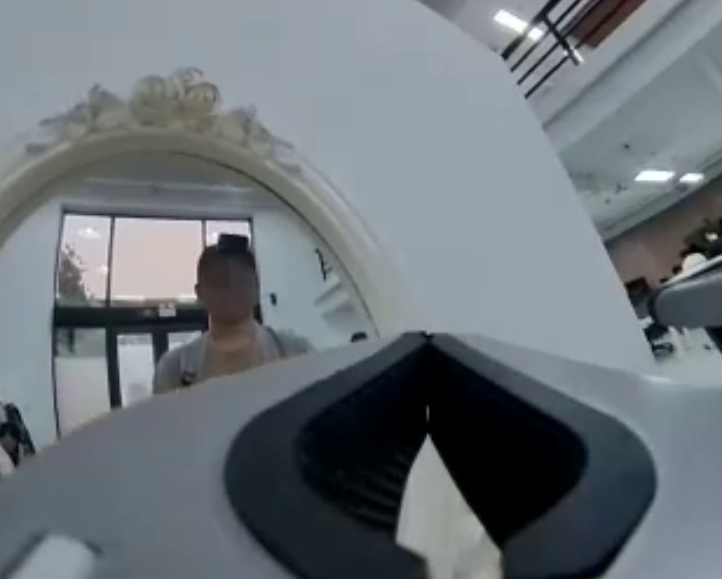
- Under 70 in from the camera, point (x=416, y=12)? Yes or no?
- yes
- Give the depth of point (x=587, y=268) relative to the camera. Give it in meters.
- about 0.733 m
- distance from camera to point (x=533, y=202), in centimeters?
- about 71.7 cm
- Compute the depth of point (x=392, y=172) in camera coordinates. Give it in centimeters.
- about 55.6 cm
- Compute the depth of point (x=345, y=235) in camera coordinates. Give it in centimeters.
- about 44.5 cm
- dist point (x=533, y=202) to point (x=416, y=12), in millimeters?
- about 674 mm
